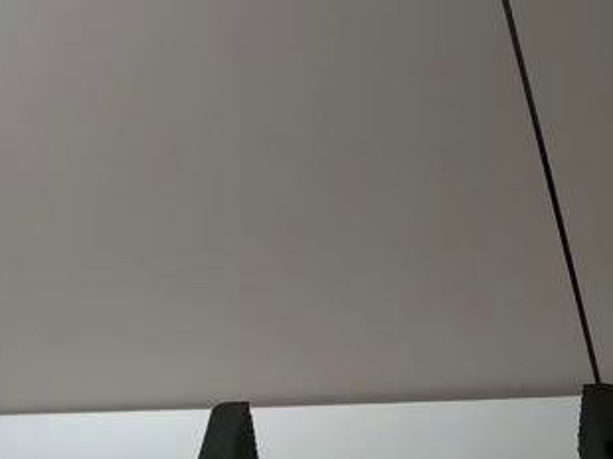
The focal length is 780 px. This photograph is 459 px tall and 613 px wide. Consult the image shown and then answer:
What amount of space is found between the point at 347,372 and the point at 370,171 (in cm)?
19.5

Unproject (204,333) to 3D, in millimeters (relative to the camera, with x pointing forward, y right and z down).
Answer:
(741, -93, 97)

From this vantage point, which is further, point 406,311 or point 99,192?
point 99,192

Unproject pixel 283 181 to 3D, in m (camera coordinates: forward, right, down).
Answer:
(0.629, -0.017, -0.039)

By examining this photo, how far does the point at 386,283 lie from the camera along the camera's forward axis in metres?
0.625

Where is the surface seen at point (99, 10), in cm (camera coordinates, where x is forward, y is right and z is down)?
(64.1, -16.4, -17.5)

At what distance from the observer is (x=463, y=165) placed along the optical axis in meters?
0.551

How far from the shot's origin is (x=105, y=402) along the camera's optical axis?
0.840 m

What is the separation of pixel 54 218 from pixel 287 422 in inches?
11.52

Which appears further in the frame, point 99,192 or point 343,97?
point 99,192

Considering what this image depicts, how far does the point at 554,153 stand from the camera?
51.6cm

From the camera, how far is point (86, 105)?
68.8 centimetres

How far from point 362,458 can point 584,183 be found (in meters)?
0.268

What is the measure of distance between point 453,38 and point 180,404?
1.521 feet

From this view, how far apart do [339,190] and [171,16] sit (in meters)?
0.187

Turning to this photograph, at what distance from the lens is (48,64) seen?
0.686 m

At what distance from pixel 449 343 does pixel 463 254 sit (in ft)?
0.273

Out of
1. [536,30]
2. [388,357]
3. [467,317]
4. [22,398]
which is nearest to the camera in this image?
[536,30]

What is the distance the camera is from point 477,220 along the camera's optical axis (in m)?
0.565

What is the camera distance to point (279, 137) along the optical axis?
614mm

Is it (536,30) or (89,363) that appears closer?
(536,30)

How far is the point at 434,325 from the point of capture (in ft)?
2.037

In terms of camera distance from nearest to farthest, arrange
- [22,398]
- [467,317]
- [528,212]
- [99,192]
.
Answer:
1. [528,212]
2. [467,317]
3. [99,192]
4. [22,398]
